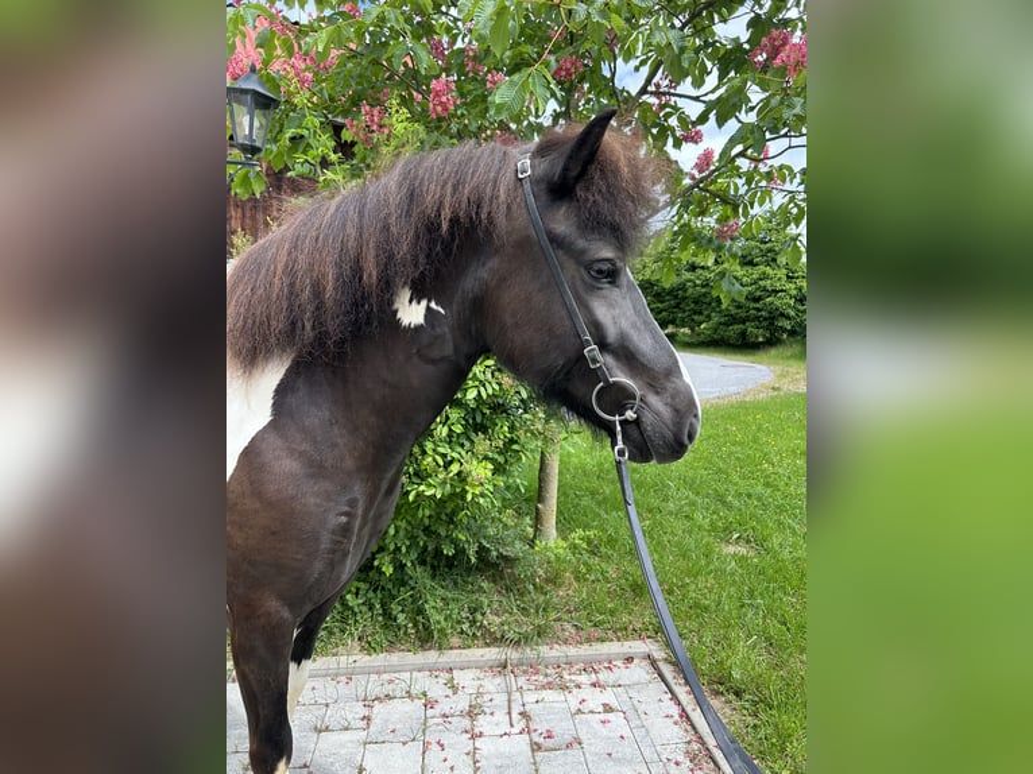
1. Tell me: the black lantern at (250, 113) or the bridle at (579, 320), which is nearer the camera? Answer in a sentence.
In this photo, of the black lantern at (250, 113) and the bridle at (579, 320), the one closer to the camera is the bridle.
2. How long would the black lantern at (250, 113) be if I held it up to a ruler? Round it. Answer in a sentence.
Along its longest axis, the black lantern at (250, 113) measures 0.3 meters.
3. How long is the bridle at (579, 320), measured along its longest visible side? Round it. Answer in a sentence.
The longest side of the bridle at (579, 320) is approximately 0.5 meters.
